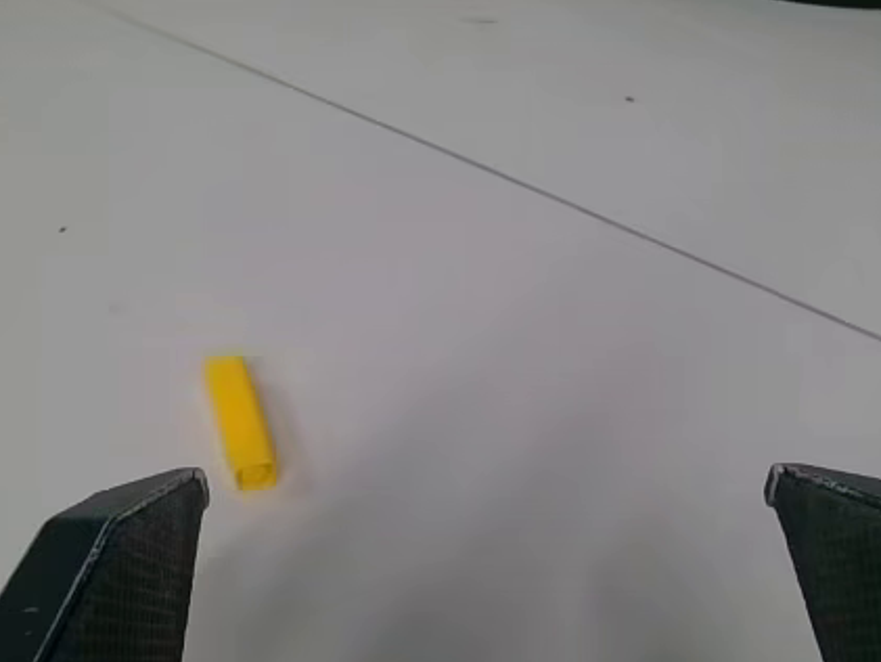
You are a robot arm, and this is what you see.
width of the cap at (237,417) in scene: 0.4 in.
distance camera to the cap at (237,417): 6.6 in.
